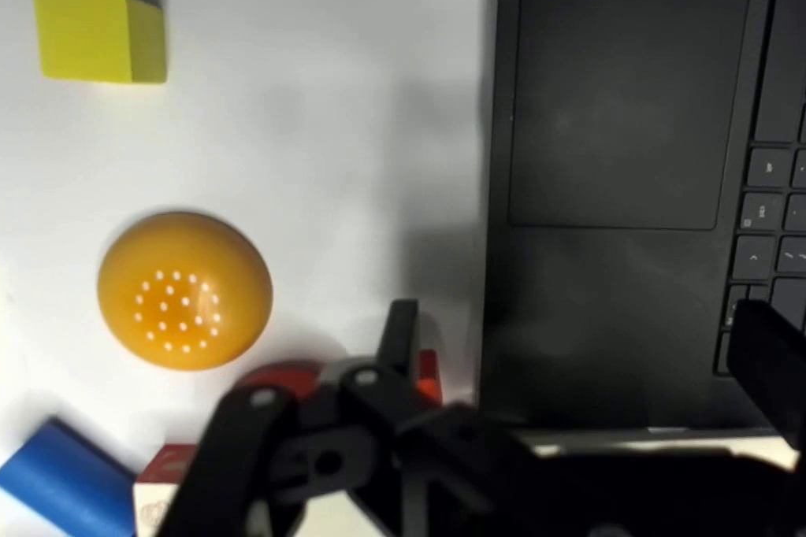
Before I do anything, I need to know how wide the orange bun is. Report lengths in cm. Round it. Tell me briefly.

The orange bun: about 7 cm.

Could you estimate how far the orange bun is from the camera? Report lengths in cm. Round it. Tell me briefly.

23 cm.

